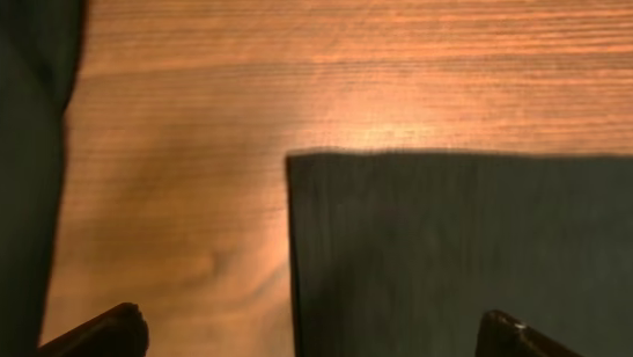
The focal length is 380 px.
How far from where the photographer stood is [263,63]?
0.185m

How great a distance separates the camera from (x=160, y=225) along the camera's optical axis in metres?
0.172

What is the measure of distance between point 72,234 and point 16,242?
20mm

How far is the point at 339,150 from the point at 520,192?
0.095 m

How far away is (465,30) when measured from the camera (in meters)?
0.197

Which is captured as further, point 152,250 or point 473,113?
point 473,113

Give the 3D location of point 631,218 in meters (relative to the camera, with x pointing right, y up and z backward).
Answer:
(0.165, -0.021, -0.196)

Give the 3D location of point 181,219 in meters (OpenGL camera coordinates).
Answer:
(-0.063, -0.019, -0.174)

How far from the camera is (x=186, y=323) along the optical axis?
0.556 ft

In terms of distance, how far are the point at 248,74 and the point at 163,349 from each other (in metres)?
0.134

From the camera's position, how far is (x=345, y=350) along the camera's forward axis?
176mm

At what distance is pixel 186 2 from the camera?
0.184 meters

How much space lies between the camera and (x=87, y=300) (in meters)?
0.166

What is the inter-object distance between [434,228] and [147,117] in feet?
0.486

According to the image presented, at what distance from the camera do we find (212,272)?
6.81 inches

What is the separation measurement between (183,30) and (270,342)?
154 millimetres

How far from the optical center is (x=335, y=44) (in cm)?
18.9

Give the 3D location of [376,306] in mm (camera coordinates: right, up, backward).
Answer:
(29, -62, -179)

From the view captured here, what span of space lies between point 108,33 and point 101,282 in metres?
0.117

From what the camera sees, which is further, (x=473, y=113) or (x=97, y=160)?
(x=473, y=113)
